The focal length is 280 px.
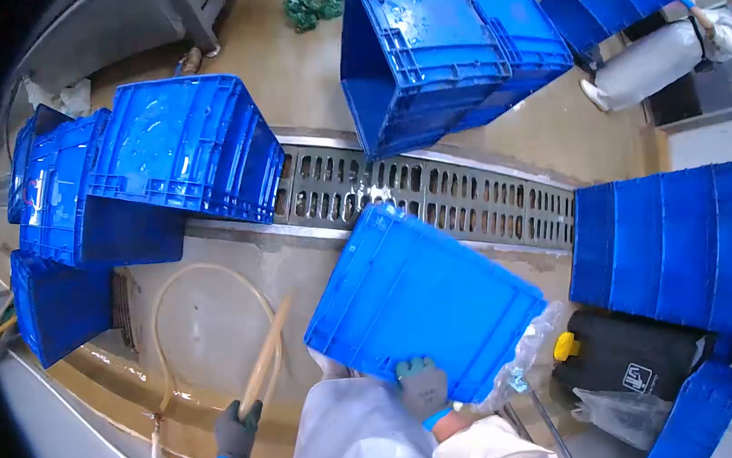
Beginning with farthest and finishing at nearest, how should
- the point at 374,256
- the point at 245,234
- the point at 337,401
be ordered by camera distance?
the point at 245,234 → the point at 337,401 → the point at 374,256

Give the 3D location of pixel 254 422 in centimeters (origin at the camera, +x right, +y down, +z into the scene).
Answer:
(-20.7, 32.7, 36.9)

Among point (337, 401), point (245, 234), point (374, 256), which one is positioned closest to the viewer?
point (374, 256)

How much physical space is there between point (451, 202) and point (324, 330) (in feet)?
2.62

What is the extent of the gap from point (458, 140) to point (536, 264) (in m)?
0.65

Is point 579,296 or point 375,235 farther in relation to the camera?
point 579,296

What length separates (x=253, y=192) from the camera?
72.9 cm

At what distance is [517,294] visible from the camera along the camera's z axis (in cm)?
43.8

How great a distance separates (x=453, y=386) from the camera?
45.5cm

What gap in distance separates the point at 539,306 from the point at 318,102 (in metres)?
0.99

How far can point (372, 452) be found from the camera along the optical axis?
418 mm

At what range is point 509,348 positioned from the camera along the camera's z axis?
445 millimetres

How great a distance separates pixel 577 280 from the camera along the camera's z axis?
1.04m

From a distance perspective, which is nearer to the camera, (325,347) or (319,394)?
(325,347)

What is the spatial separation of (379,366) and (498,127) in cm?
108.1

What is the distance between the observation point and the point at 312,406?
608 millimetres

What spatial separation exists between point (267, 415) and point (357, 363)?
2.549 feet

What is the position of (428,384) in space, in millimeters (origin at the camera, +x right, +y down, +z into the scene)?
(96, 253, 394)

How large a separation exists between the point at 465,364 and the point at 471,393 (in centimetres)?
7.6

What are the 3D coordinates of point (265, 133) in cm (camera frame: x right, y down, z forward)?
(-28.3, -26.4, 70.8)

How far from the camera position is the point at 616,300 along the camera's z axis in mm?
770

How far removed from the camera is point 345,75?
3.213ft
